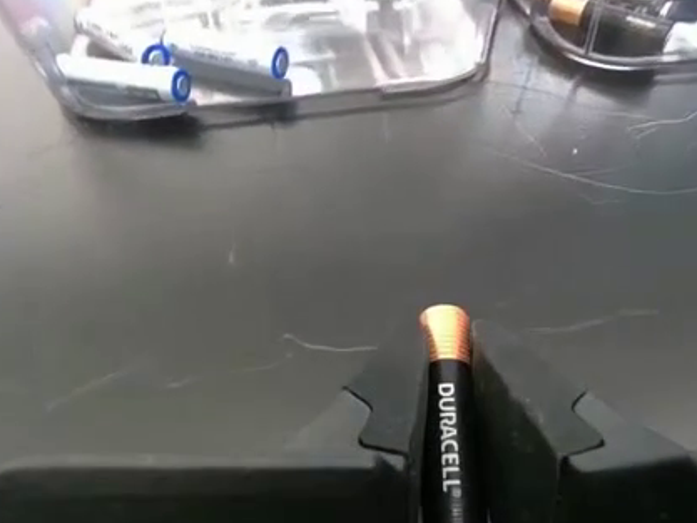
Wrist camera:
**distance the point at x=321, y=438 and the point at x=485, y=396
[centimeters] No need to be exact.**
Close to 3 cm.

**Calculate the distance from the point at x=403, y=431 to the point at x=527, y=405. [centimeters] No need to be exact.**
It comes to 2 cm.

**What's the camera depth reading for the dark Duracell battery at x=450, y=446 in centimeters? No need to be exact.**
Roughly 8 cm from the viewpoint.

